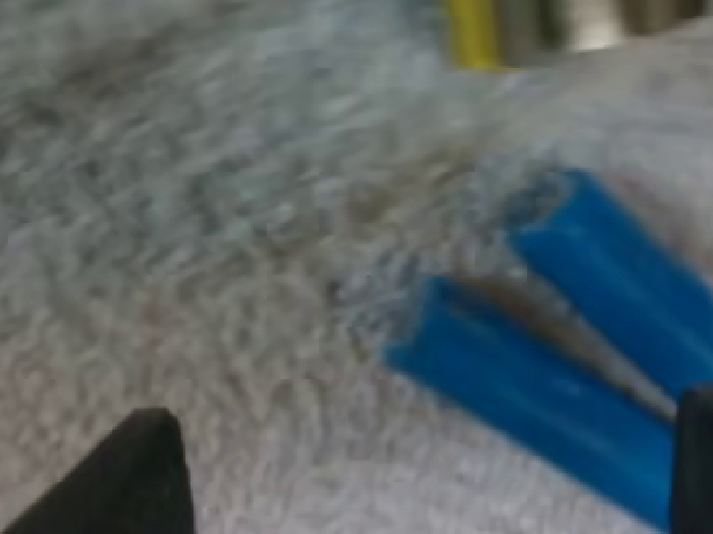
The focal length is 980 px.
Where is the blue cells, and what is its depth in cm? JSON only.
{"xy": [647, 293], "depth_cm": 17.0}
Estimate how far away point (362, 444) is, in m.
0.185
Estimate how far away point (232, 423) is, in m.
0.183
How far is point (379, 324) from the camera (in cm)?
18.0
